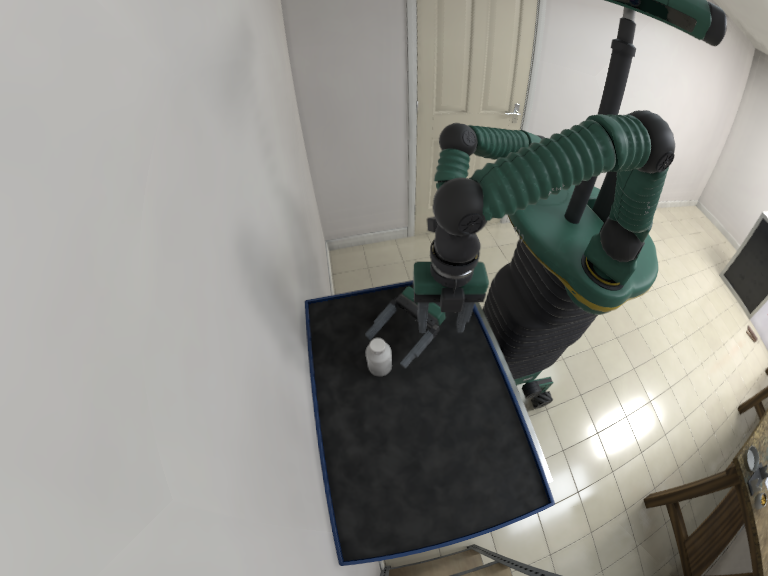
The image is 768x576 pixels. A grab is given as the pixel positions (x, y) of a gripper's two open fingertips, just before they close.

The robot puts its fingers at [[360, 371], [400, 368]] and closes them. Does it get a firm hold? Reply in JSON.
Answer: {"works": false, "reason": "misses"}

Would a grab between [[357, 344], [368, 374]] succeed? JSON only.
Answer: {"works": false, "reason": "misses"}

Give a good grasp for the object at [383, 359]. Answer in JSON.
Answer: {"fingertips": [[358, 355], [397, 351]]}

